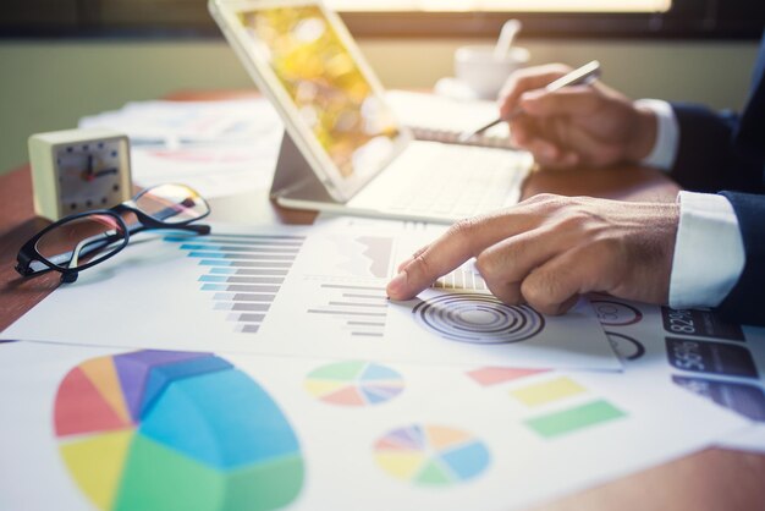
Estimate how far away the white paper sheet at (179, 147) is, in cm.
113.0
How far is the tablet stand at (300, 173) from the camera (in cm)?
87.1
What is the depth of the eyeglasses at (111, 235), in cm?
70.6
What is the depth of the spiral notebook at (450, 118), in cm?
124.6
